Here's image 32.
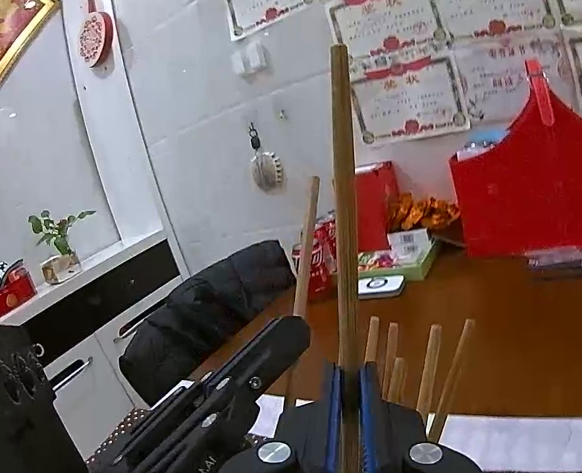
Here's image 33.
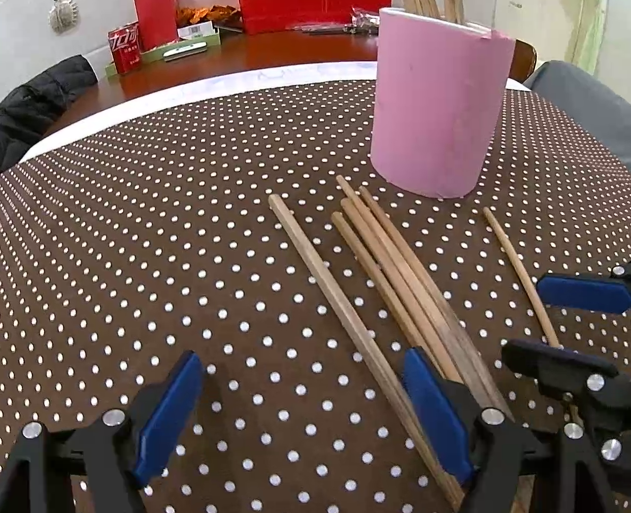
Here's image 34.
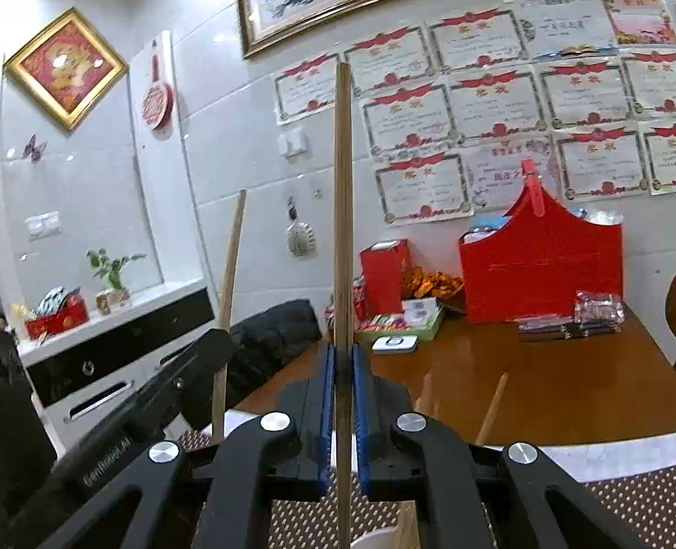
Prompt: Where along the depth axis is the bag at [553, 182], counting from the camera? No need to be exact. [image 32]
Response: Roughly 623mm.

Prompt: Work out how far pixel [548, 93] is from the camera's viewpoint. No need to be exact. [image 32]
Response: Roughly 568mm.

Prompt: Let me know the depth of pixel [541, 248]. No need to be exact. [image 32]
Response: Roughly 676mm.

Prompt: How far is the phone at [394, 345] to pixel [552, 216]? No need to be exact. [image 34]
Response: Roughly 464mm.

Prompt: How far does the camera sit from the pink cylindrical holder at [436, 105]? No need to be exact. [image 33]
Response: Roughly 142mm.

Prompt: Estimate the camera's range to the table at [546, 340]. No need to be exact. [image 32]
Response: Roughly 437mm.

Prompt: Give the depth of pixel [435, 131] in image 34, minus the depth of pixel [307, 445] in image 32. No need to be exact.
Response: 868mm.

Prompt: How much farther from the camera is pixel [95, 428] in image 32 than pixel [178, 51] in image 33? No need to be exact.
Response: 600mm.

